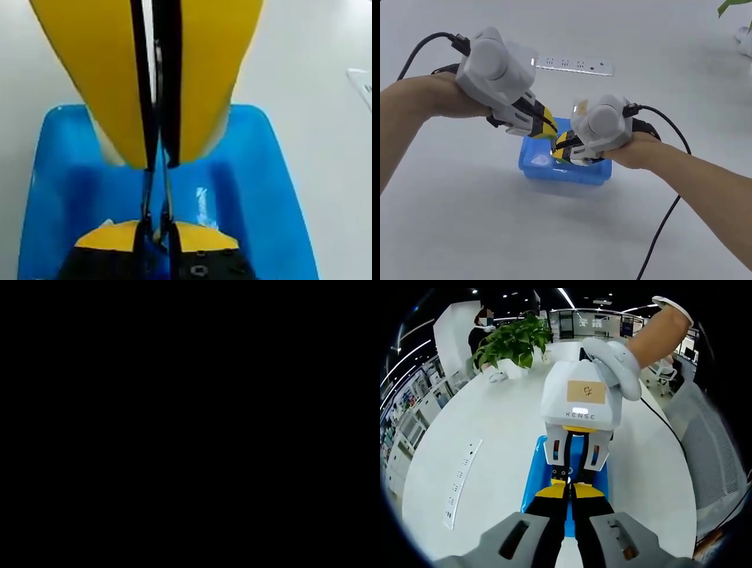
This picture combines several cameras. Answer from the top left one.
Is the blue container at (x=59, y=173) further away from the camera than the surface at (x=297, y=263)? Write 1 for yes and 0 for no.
1
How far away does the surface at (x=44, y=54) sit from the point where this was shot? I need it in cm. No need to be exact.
23cm
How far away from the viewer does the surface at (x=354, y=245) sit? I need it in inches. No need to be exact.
6in
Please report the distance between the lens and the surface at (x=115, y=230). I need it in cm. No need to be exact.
10cm
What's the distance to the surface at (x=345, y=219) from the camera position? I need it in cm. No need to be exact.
17cm
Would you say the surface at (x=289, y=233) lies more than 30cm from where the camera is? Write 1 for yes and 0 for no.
0
